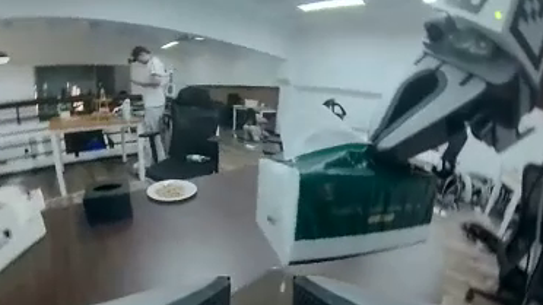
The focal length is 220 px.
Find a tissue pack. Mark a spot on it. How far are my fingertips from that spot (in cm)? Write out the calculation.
Where the fingertips would meet: at (279, 273), depth ≈ 11.0 cm
Tissue pack: at (333, 202), depth ≈ 15.1 cm
Forward = object depth - fingertip depth = 15.1 - 11.0 = 4.1 cm
Right of the fingertips ≈ 4.1 cm
Down from the fingertips ≈ -3.2 cm
Distance = sqrt(forward^2 + right^2 + down^2) = sqrt(4.1^2 + 4.1^2 + (-3.2)^2) = 6.6 cm
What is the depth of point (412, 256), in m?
0.446
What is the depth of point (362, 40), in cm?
401.9
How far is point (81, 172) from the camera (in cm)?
242.2
